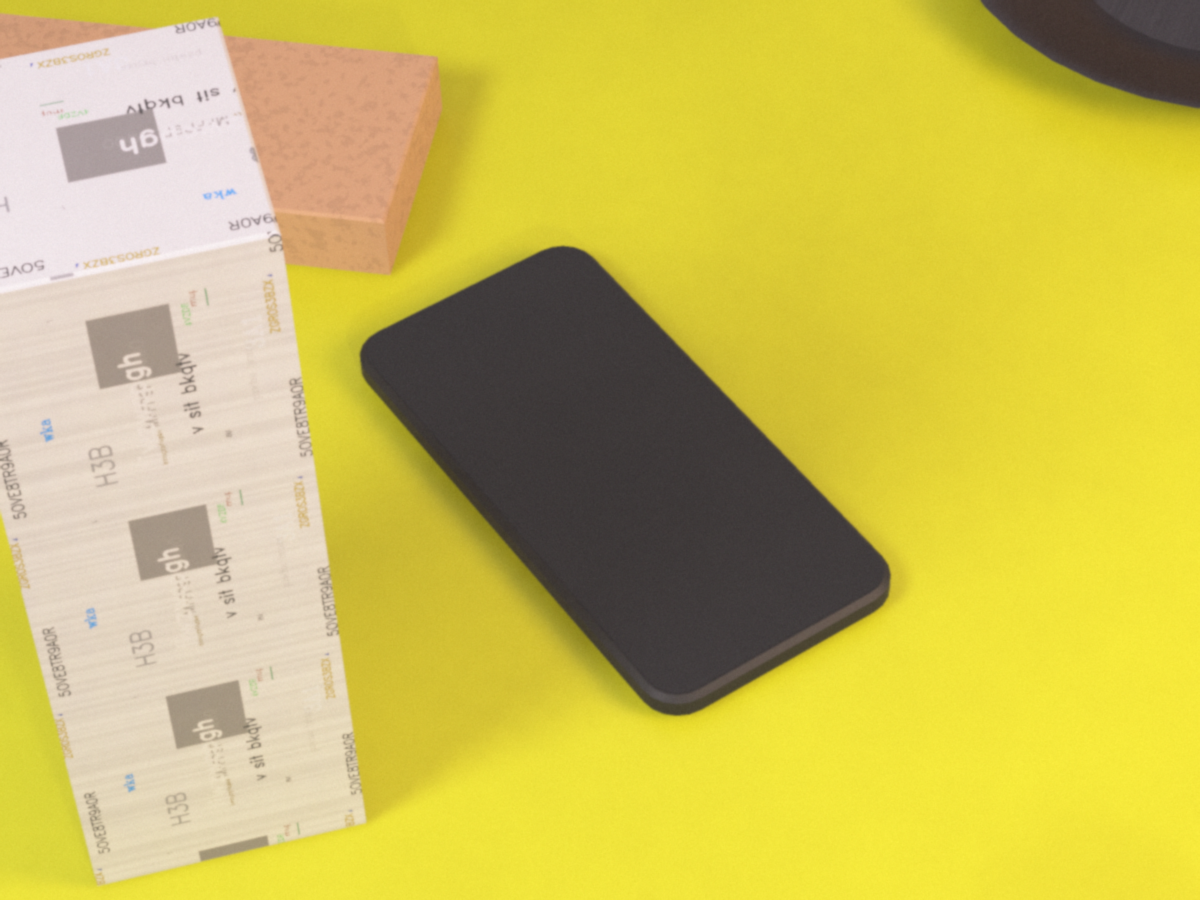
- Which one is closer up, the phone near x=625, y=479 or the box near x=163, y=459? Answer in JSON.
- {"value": "box"}
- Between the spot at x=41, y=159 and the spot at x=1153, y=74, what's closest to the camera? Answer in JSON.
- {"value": "spot at x=41, y=159"}
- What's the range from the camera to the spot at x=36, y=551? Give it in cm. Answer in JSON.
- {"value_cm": 69.0}
